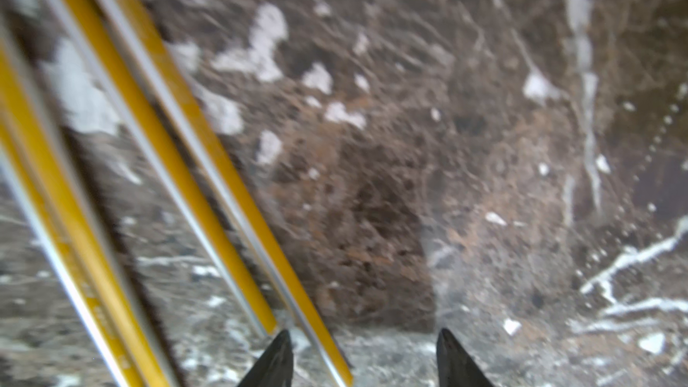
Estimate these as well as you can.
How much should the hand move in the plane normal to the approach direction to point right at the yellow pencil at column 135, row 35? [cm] 5.3 cm left, 9.2 cm up
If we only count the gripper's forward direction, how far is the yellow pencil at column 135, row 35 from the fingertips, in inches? 0.3 in
